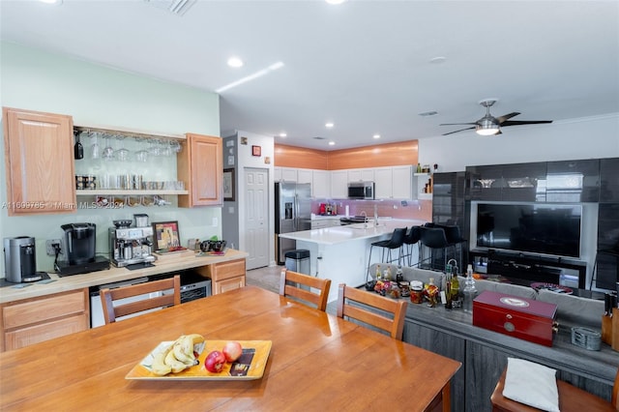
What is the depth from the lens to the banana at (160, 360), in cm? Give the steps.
Opposite edges: (161, 348), (162, 376)
True size across the view ≈ 10.1 cm
Size in the image = √((162 - 161)² + (376 - 348)²) = 28 px
Focal length ≈ 300 px
Depth = focal length · true size / size in the image = 300 · 10.1 / 28 = 108.2 cm
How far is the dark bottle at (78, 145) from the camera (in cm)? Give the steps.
Opposite edges: (78, 131), (79, 159)
True size across the view ≈ 25.1 cm
Size in the image = √((79 - 78)² + (159 - 131)²) = 28 px
Depth = focal length · true size / size in the image = 300 · 25.1 / 28 = 268.9 cm
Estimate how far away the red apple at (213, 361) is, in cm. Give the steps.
Opposite edges: (215, 350), (215, 373)
True size across the view ≈ 8.3 cm
Size in the image = 373 - 350 = 23 px
Depth = focal length · true size / size in the image = 300 · 8.3 / 23 = 108.3 cm
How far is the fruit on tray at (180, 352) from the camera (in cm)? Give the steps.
Opposite edges: (151, 363), (204, 344)
True size across the view ≈ 21.0 cm
Size in the image = √((204 - 151)² + (363 - 344)²) = 56 px
Depth = focal length · true size / size in the image = 300 · 21.0 / 56 = 112.5 cm
